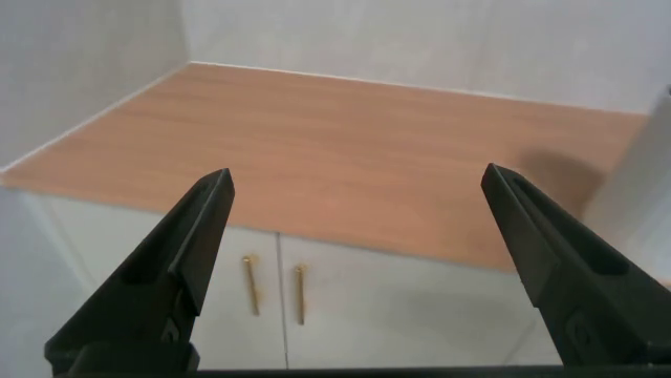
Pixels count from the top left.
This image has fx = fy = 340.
1. is the camera less than 46 inches away from the cupboard doors seen at x=345, y=305
Return a boolean.
True
2. What is the depth value of the point at x=62, y=158, in inches?
That's 21.0 inches.
3. Which is the more distant of the point at x=285, y=223 and the point at x=413, y=38?
That's the point at x=413, y=38.
4. How far is the point at x=413, y=38 away from the cupboard doors seen at x=345, y=305, in inches?
25.0 inches
